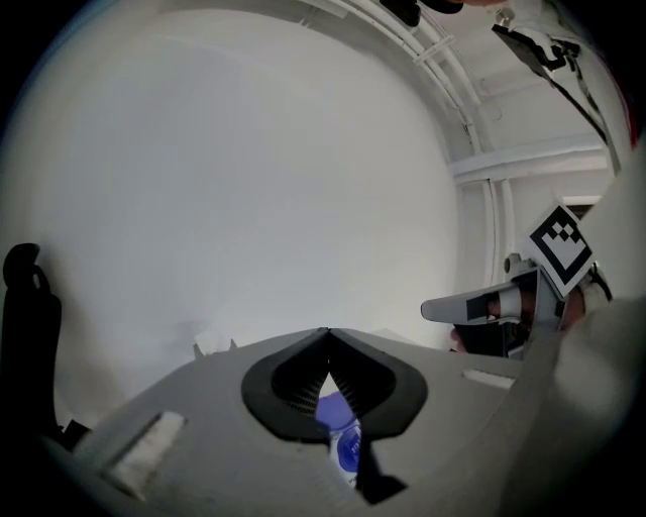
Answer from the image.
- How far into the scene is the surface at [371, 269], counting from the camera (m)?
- The depth is 0.616 m.
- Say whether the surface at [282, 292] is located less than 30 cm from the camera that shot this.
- Nope.
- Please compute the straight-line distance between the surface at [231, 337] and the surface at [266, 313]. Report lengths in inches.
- Just about 5.0 in.
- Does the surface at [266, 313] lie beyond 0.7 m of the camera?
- Nope.
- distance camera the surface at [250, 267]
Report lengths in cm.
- I'd estimate 39.6 cm.
